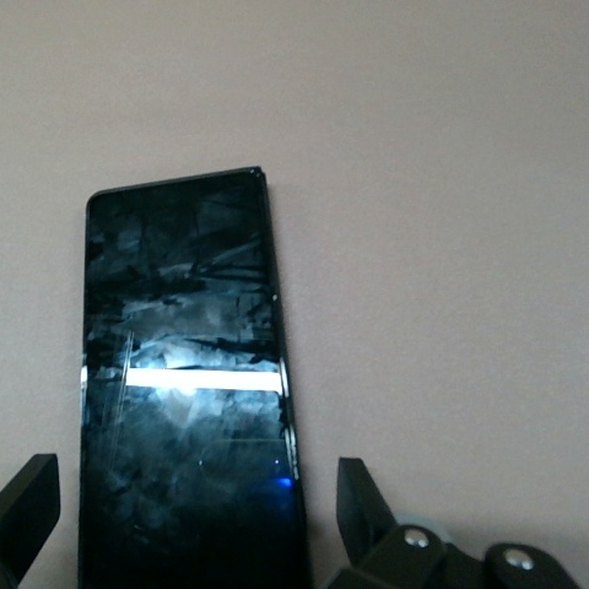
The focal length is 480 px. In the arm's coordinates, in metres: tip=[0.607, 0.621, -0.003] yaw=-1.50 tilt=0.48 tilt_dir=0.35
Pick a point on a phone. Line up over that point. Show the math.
Phone: at (194, 503)
Spot straight below the gripper: (202, 469)
Offset right in the image ≈ 0.000 m
Offset up in the image ≈ -0.010 m
Image right, in the arm's axes = (cos(yaw), sin(yaw)) = (cos(-1.50), sin(-1.50)) = (0.071, -0.997)
Image up, in the arm's axes = (-sin(yaw), cos(yaw)) = (0.997, 0.071)
Move = offset right * image right + offset up * image up = 0.000 * (0.071, -0.997) + (-0.010) * (0.997, 0.071) = (-0.010, -0.001) m
Goal = tip + move = (0.607, 0.621) + (-0.010, -0.001) = (0.597, 0.620) m
Distance to move = sqrt((-0.010)^2 + (-0.001)^2) = 0.010 m
Lined up to begin with (within 0.02 m)? 0.010 < 0.02, so yes
